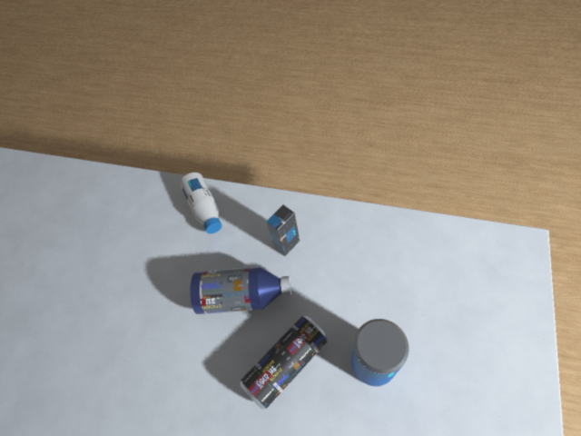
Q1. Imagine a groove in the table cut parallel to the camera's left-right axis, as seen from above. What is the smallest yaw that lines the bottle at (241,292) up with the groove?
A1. about 3°

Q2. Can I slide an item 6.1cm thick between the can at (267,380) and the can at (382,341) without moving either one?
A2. no

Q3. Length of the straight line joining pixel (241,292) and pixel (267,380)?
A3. about 13.0cm

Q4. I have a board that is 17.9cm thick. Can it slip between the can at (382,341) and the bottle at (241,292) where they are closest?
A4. no

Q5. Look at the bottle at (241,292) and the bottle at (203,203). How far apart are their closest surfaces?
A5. about 8.2cm

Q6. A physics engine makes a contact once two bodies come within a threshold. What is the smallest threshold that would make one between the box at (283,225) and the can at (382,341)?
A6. about 18.9cm

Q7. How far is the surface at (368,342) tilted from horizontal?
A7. about 0°

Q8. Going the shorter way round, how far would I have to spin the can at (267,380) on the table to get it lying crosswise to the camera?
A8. about 45°

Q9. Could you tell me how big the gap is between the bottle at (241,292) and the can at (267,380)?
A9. about 3.8cm

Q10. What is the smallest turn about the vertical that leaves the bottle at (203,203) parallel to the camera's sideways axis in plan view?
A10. about 63°

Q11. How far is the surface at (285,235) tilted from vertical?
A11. about 0°

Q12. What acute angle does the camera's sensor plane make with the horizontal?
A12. about 30°

